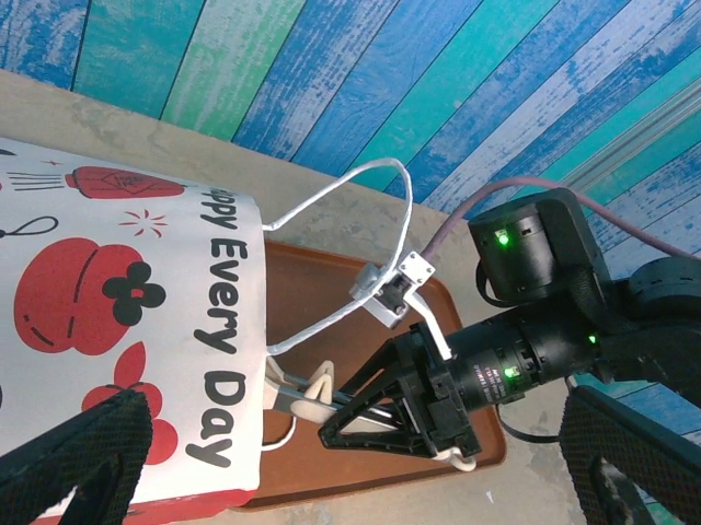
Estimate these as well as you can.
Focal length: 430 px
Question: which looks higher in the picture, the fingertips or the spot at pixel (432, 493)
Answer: The fingertips are higher in the picture.

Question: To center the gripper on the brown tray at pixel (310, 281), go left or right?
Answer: Easy: left.

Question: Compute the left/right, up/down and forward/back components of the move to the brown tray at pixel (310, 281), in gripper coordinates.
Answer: You'd move 2.0 inches to the left, 6.9 inches down and 14.5 inches forward.

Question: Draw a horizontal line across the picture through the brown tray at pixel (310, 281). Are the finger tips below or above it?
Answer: In the picture, the finger tips are below the brown tray at pixel (310, 281).

